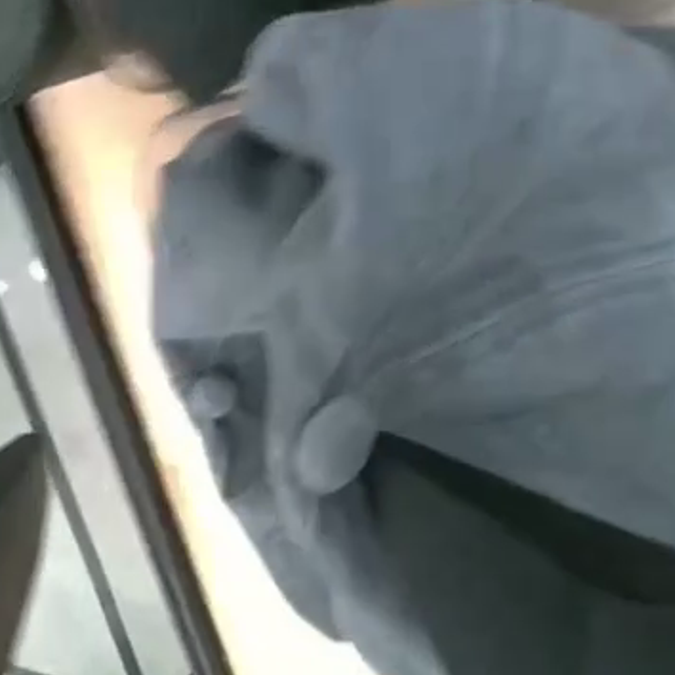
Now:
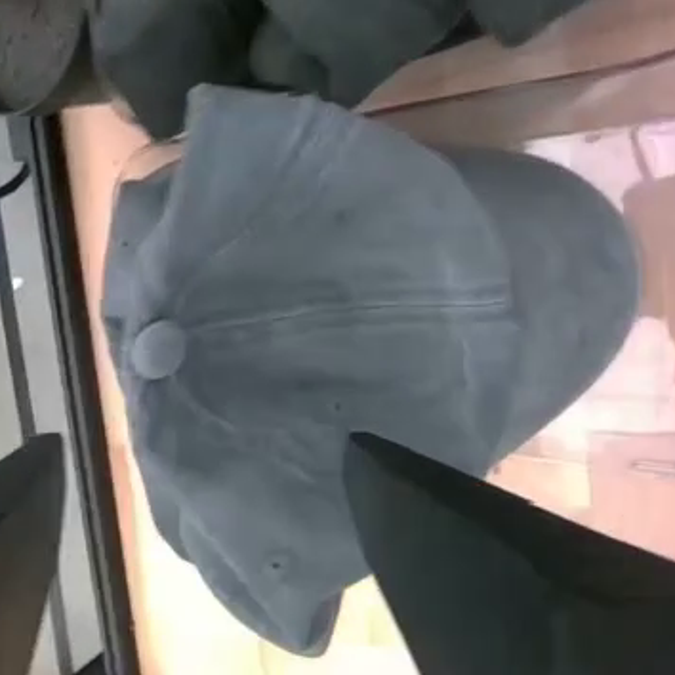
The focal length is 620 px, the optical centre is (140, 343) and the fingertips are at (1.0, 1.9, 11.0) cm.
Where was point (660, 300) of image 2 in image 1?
out of view
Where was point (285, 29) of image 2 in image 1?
out of view
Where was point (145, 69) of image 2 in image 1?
[177, 11]
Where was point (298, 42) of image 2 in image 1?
out of view
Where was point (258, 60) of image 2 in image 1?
out of view
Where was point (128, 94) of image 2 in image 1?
[153, 49]
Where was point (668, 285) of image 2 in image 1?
out of view
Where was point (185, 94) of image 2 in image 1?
[258, 33]
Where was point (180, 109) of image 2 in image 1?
[235, 56]
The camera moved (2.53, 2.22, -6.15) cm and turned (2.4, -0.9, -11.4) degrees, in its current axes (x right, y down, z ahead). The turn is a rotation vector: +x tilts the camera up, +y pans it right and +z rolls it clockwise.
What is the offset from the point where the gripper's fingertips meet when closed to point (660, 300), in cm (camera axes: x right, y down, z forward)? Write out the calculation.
Same point in image 1: out of view, so can't triangulate
Depth ≈ 25.3 cm
Right of the camera ≈ 21.6 cm
Down from the camera ≈ -1.8 cm
Offset = (right, down, depth) - fingertips = (21.6, -1.8, 25.3) - (1.0, 1.9, 11.0) = (20.6, -3.7, 14.3) cm
Between the fingers? no
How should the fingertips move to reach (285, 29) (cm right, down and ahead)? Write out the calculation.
Same point in image 1: out of view, so can't triangulate
Depth ≈ 19.9 cm
Right of the camera = (x - centre x) · depth / focal length = (285 - 140) · 19.9 / 620 = 4.7 cm
Down from the camera = (y - centre y) · depth / focal length = (29 - 343) · 19.9 / 620 = -10.1 cm
Offset = (right, down, depth) - fingertips = (4.7, -10.1, 19.9) - (1.0, 1.9, 11.0) = (3.7, -12.0, 8.9) cm
Between the fingers? no
